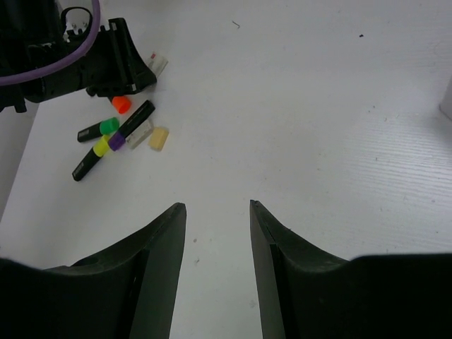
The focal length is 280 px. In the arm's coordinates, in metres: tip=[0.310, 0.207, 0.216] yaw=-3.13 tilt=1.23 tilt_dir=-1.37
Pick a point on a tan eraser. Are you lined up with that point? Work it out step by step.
Tan eraser: at (160, 133)
Going straight down, the gripper lands at: (306, 235)
Offset right in the picture ~ -0.203 m
Offset up in the picture ~ 0.163 m
Picture right, in the arm's axes = (cos(yaw), sin(yaw)) = (cos(-3.13), sin(-3.13)) = (-1.000, -0.012)
Picture up, in the arm's axes = (-sin(yaw), cos(yaw)) = (0.012, -1.000)
Move = offset right * picture right + offset up * picture up = -0.203 * (-1.000, -0.012) + 0.163 * (0.012, -1.000) = (0.205, -0.161) m
New position = tip + move = (0.310, 0.207) + (0.205, -0.161) = (0.515, 0.046) m
Distance to move = sqrt(0.205**2 + (-0.161)**2) = 0.261 m
Lined up (within 0.02 m)? 0.261 >= 0.02, so no
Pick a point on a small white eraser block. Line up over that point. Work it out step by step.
Small white eraser block: at (145, 130)
Going straight down, the gripper lands at: (306, 235)
Offset right in the picture ~ -0.236 m
Offset up in the picture ~ 0.177 m
Picture right, in the arm's axes = (cos(yaw), sin(yaw)) = (cos(-3.13), sin(-3.13)) = (-1.000, -0.012)
Picture up, in the arm's axes = (-sin(yaw), cos(yaw)) = (0.012, -1.000)
Move = offset right * picture right + offset up * picture up = -0.236 * (-1.000, -0.012) + 0.177 * (0.012, -1.000) = (0.238, -0.174) m
New position = tip + move = (0.310, 0.207) + (0.238, -0.174) = (0.548, 0.033) m
Distance to move = sqrt(0.238**2 + (-0.174)**2) = 0.295 m
Lined up to begin with (within 0.02 m)? 0.295 >= 0.02, so no
